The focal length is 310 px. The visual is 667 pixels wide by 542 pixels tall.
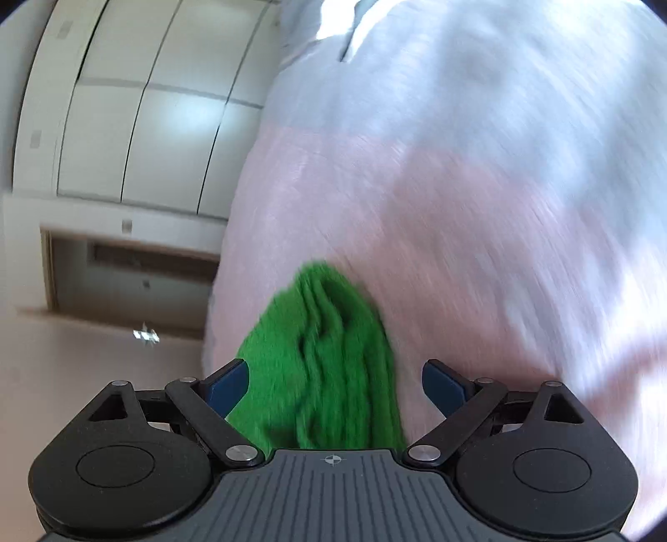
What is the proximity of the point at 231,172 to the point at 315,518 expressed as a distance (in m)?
2.307

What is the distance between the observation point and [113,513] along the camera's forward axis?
0.032 metres

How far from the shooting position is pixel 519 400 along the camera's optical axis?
0.077 meters

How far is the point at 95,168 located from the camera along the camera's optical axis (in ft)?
5.556

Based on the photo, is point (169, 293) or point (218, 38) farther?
point (169, 293)

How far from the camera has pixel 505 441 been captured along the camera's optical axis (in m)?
0.056

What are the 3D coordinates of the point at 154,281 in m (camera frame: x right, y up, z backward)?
(-1.747, 0.087, -2.680)

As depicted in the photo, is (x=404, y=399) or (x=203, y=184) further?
(x=203, y=184)

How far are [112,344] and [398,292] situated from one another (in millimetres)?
2603

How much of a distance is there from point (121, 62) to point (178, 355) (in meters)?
2.307

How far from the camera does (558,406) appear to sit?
0.070 meters

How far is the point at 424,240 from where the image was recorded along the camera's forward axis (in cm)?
16.0

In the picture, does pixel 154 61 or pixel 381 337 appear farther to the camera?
pixel 154 61

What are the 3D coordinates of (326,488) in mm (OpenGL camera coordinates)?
(-1, -36, -48)

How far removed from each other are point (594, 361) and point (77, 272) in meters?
3.532

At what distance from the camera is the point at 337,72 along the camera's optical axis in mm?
350

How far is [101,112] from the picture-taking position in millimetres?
1471

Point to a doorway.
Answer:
(125, 275)
